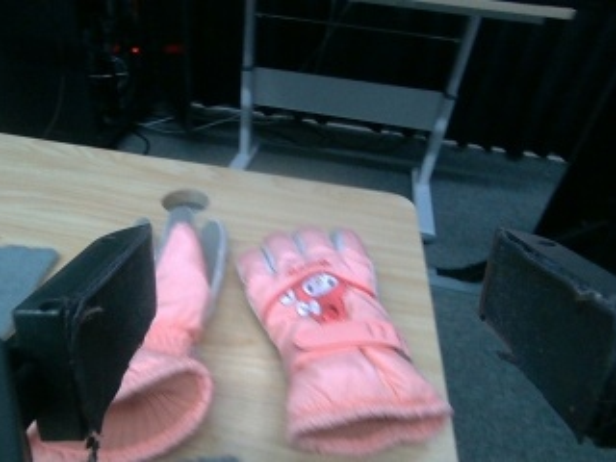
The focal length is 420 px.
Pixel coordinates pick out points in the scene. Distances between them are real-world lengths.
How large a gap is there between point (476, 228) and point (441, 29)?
2.694 ft

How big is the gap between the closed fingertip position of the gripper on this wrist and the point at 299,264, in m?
0.20

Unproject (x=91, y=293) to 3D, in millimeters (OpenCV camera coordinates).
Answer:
(-34, 10, 63)

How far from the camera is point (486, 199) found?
1749mm

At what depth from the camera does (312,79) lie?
1.57 meters

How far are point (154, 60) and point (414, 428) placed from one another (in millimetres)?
2052

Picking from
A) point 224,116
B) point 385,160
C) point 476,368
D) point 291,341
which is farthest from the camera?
point 224,116

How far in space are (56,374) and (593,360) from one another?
0.08 meters

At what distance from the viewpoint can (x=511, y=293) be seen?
8.7 centimetres

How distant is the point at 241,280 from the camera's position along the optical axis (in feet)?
1.10

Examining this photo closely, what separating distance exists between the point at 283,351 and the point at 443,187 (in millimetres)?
1643

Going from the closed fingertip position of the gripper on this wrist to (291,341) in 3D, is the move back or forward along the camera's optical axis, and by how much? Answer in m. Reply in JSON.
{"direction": "forward", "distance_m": 0.151}

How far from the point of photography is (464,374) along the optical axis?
3.404ft

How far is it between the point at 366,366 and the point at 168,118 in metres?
2.06

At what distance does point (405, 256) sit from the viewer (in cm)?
41.1

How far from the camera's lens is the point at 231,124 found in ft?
6.84

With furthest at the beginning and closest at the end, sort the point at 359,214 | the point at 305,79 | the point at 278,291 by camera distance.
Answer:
the point at 305,79, the point at 359,214, the point at 278,291

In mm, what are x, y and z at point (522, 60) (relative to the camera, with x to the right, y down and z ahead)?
(913, -729, 1851)

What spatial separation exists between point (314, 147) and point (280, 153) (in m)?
0.18

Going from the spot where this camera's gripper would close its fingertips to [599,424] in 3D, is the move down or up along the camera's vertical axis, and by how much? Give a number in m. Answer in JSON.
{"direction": "down", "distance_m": 0.024}

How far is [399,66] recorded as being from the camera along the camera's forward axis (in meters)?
1.82

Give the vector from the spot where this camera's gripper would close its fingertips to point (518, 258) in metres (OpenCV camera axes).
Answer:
(0.041, -0.001, -0.028)

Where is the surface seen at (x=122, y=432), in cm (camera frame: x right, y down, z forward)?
(-10.3, 11.1, 22.3)

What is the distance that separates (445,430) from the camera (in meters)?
0.27

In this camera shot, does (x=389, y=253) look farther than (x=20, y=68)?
No

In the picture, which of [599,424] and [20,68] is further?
[20,68]

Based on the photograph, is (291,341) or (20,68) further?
(20,68)
